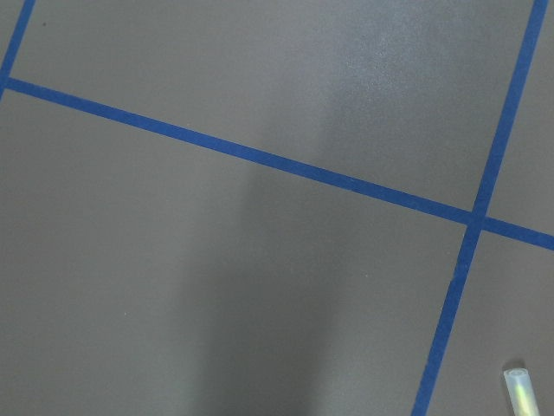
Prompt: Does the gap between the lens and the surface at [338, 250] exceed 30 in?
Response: No.

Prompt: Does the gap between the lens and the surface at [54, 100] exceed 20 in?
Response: No.

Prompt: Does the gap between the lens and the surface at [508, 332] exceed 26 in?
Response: No.

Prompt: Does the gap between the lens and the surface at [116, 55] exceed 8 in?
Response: Yes.

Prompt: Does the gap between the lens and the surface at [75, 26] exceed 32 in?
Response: No.

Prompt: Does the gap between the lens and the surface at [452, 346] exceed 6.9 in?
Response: Yes.

